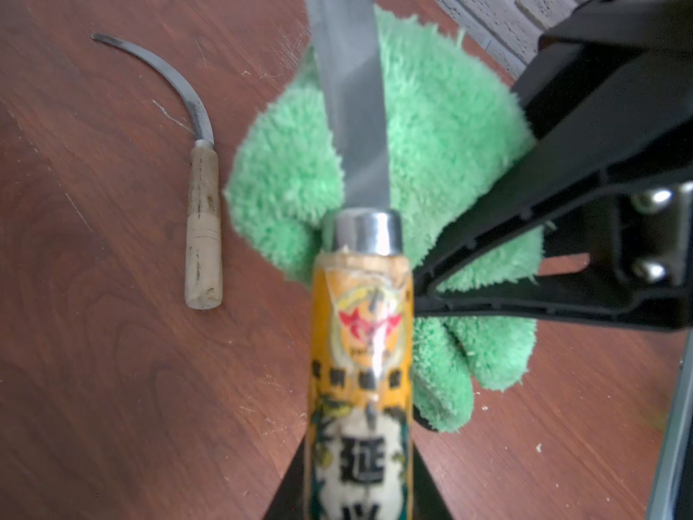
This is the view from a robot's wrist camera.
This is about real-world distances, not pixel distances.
A straight line from the spot at (422,215) to the spot at (56,225) would be 26.8 cm long.
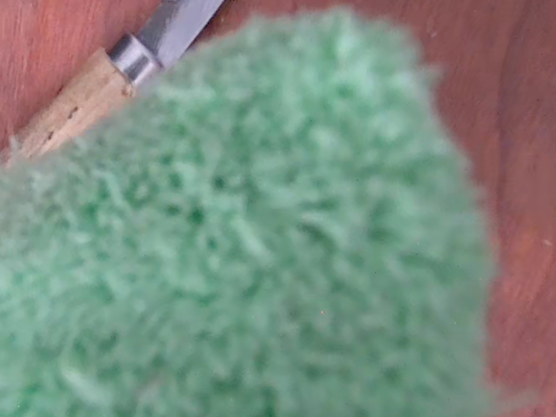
A straight line from the spot at (448,35) to the spot at (509,284) would be 6.2 cm long.
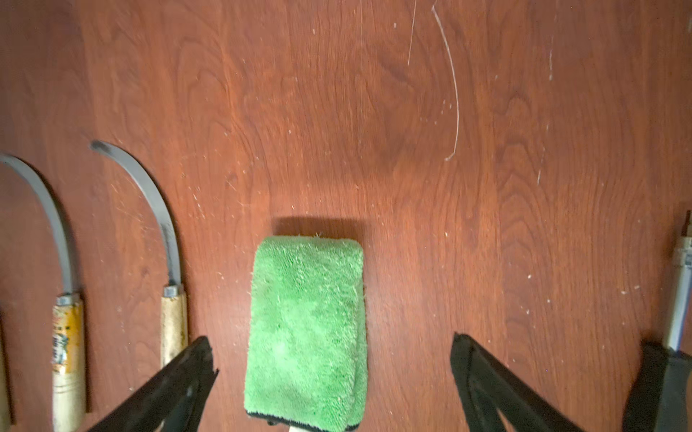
A straight line from the cloth seen at (306,328) to the spot at (297,395) would be 4.6 cm long.
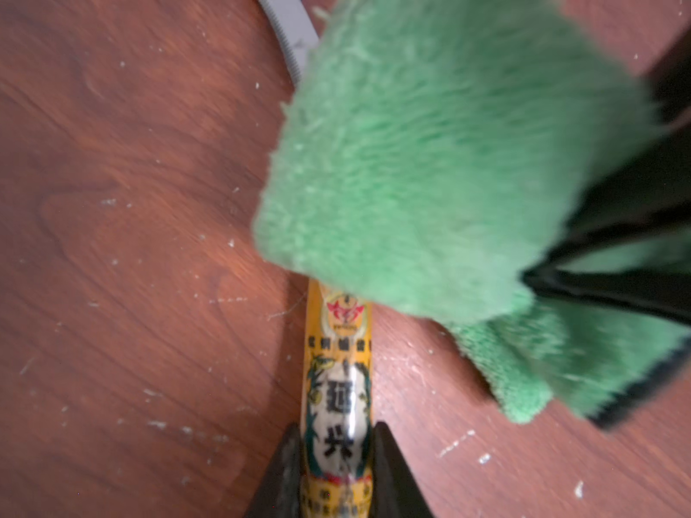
A straight line from the spot at (260,436) to the small sickle seen at (336,381) would be 3.8 cm long.
